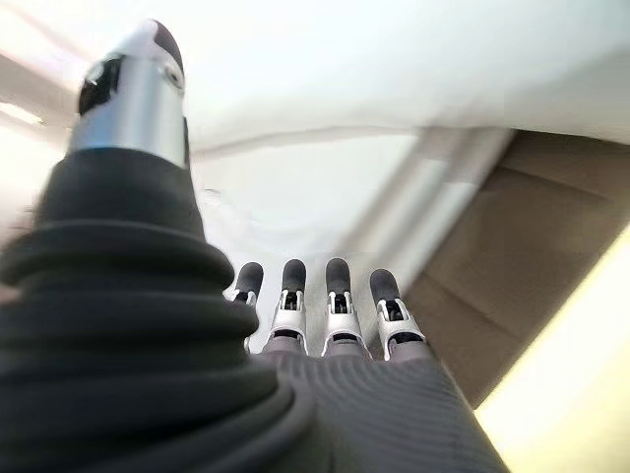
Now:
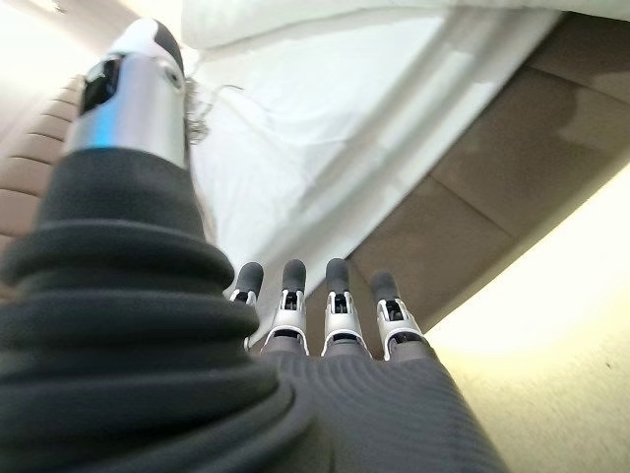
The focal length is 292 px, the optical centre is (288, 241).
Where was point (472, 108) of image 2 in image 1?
[453, 209]
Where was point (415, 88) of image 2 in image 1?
[397, 197]
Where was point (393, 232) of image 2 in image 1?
hidden
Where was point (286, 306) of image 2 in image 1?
on the gripper
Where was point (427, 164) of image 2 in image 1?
[418, 262]
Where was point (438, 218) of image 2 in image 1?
[441, 319]
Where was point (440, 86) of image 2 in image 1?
[419, 193]
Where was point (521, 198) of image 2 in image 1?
[523, 297]
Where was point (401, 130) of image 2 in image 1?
[388, 235]
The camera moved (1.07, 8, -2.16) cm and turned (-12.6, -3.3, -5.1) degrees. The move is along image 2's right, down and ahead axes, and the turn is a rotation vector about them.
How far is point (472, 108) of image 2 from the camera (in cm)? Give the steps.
Match in image 1: (453, 209)
Lens distortion: small
Corrected for the turn = (453, 209) rotated by (12.6, 3.3, 5.1) degrees = (490, 156)
Parallax in y = 156 − 108 = 48 px
Pixels from centre = 156 − 241 = -85 px
Depth = (focal length × move down − pixels from centre × move ahead) / parallax = (292 × 8 − (-85) × (-2.16)) / 48 = (2336 − 183.6) / 48 = 2152.4 / 48 = 44.8 cm
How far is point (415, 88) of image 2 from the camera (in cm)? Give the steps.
Match in image 1: (397, 197)
Lens distortion: small
Corrected for the turn = (397, 197) rotated by (12.6, 3.3, 5.1) degrees = (430, 138)
Parallax in y = 138 − 88 = 50 px
Pixels from centre = 138 − 241 = -103 px
Depth = (focal length × move down − pixels from centre × move ahead) / parallax = (292 × 8 − (-103) × (-2.16)) / 50 = (2336 − 222.48) / 50 = 2113.52 / 50 = 42.3 cm
